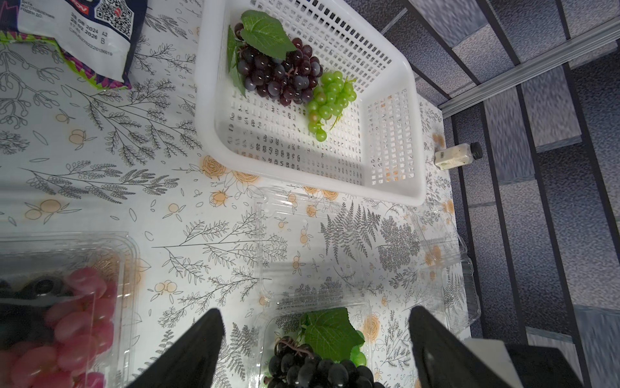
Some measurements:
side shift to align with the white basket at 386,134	right 5.6 in
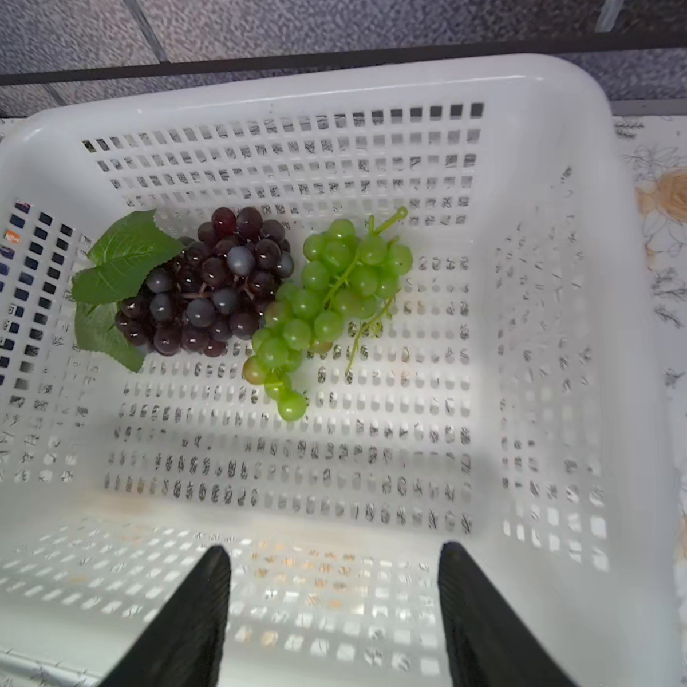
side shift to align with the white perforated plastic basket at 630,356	right 4.4 in
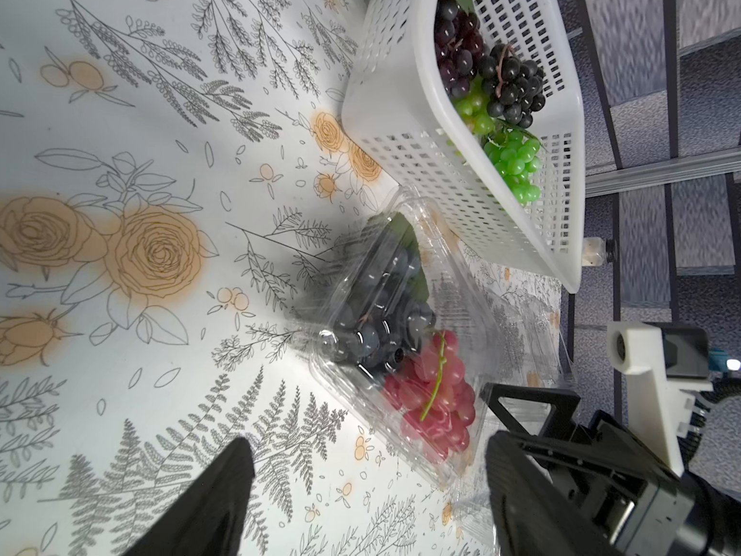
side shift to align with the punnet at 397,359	right 0.8 in
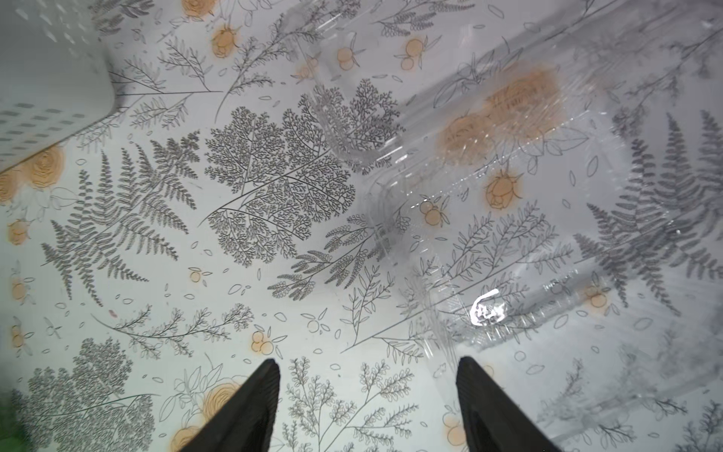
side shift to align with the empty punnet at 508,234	right 3.5 in
